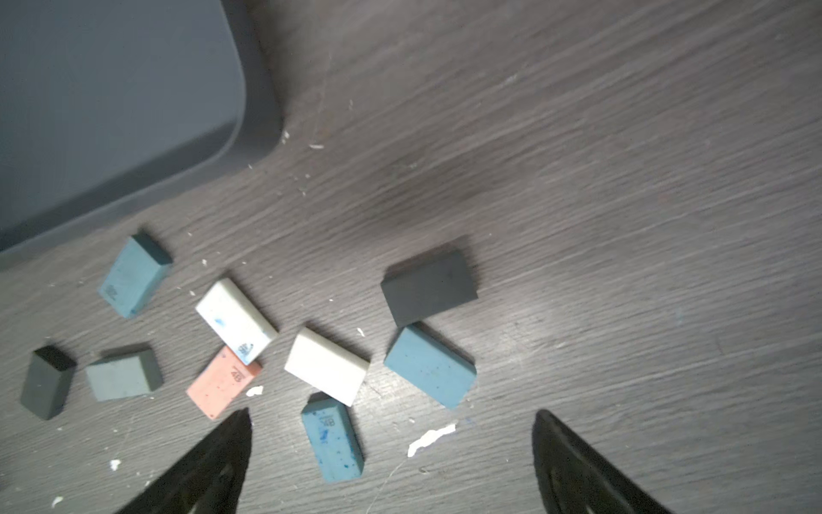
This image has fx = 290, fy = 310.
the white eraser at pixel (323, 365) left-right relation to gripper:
Left.
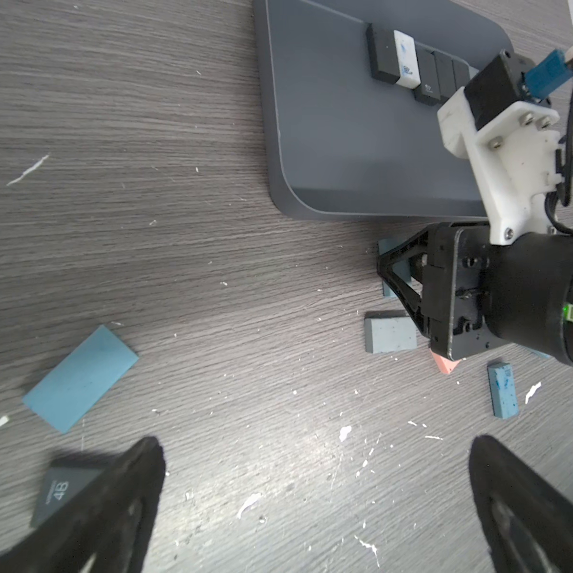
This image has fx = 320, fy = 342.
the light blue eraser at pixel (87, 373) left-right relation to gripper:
Left.
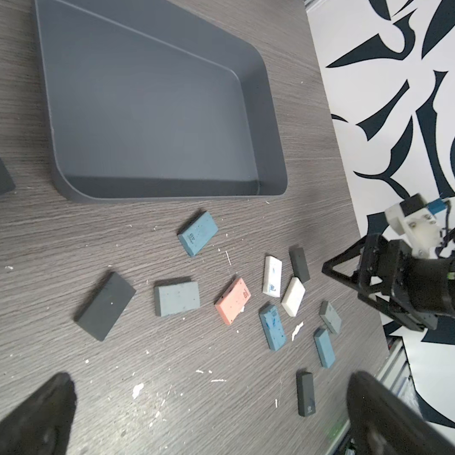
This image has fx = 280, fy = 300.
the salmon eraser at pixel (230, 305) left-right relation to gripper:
Right.
